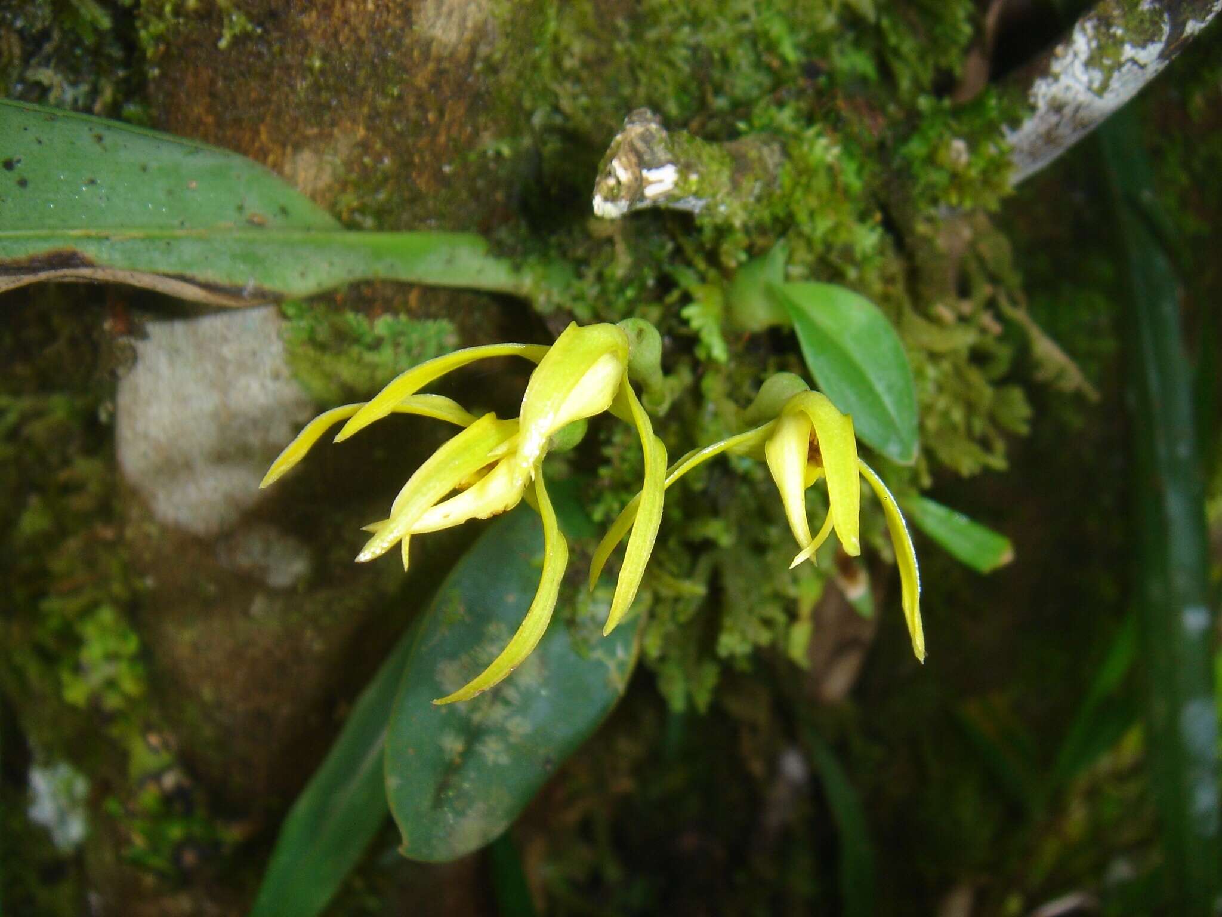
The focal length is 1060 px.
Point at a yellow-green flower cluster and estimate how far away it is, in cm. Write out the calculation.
Location: (579, 397)
Opposite edges: (286, 446), (887, 491)
Span in the image = sqrt((887 - 286)**2 + (491 - 446)**2) = 603 px
Physical span ~ 5.7 cm
Depth = focal length * physical span / span in the image = 1060 * 5.7 / 603 = 10.0 cm
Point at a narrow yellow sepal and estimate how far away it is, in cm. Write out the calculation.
Location: (644, 514)
Opposite edges: (610, 631), (627, 379)
Span in the image = sqrt((627 - 610)**2 + (631 - 379)**2) = 253 px
Physical span ~ 2.3 cm
Depth = focal length * physical span / span in the image = 1060 * 2.3 / 253 = 9.6 cm
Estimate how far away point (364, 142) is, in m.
0.134
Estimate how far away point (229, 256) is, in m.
0.125
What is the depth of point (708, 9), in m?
0.147
